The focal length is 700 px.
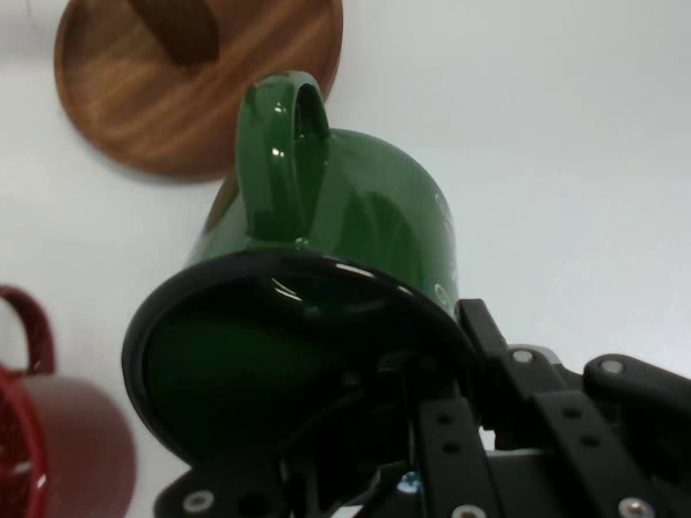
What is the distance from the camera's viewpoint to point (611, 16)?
0.35 m

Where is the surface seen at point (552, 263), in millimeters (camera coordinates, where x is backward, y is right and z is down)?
(-318, 93, 2)

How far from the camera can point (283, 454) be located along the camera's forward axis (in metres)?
0.12

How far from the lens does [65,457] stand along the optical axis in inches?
9.91

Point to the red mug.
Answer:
[27,444]

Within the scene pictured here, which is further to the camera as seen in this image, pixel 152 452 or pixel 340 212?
pixel 152 452

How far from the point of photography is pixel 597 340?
0.31 m

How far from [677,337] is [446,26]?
0.19m

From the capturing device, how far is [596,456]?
4.17 inches

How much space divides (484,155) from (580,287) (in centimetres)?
7.7

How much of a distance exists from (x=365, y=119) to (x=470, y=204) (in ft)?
0.22

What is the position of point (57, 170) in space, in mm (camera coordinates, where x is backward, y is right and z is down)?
(-364, -149, -46)

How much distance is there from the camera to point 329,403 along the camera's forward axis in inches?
5.65

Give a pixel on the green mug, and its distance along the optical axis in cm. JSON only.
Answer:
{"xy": [317, 271], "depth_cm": 14.1}

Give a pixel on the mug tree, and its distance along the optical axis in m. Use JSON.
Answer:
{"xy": [201, 74], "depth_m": 0.348}

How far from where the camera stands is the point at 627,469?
0.336 feet

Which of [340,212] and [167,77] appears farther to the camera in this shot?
[167,77]

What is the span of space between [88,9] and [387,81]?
16.2cm

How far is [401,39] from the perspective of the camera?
14.15 inches
